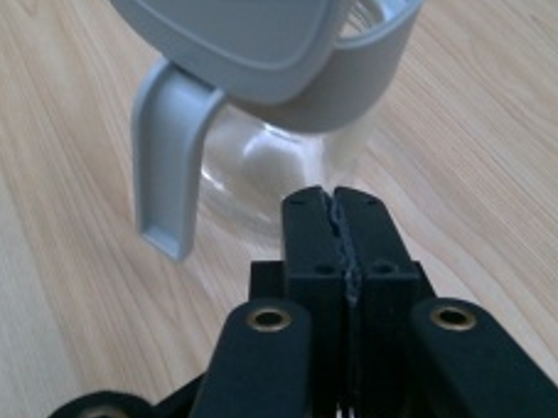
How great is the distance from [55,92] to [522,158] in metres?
0.240

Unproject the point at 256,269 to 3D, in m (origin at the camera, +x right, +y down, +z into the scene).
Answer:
(-0.004, 0.011, 0.095)

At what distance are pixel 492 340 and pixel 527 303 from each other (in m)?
0.183

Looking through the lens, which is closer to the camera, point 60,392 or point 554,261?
point 60,392

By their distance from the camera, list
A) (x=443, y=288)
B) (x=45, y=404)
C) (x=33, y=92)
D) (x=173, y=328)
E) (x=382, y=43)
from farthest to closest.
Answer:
1. (x=33, y=92)
2. (x=443, y=288)
3. (x=173, y=328)
4. (x=45, y=404)
5. (x=382, y=43)

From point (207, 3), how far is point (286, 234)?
6.2 cm

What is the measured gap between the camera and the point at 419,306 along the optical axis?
7.3cm

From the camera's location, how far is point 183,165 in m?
0.155

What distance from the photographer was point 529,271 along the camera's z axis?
0.238 meters

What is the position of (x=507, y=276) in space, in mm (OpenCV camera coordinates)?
(101, 30, 235)

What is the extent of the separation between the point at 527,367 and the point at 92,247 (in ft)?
0.616

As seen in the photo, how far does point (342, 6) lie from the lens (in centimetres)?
10.5

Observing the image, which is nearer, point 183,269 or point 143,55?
point 183,269

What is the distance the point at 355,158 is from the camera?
260 millimetres

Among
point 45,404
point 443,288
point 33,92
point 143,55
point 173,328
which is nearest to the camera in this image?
point 45,404

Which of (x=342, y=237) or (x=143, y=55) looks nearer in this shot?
(x=342, y=237)

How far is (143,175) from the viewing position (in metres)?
0.167

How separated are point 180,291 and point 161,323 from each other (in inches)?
0.58

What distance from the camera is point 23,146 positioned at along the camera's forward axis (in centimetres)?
24.0

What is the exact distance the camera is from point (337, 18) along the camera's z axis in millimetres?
107

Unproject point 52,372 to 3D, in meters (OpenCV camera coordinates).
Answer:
(-0.079, 0.057, 0.188)

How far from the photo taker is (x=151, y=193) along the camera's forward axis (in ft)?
0.574
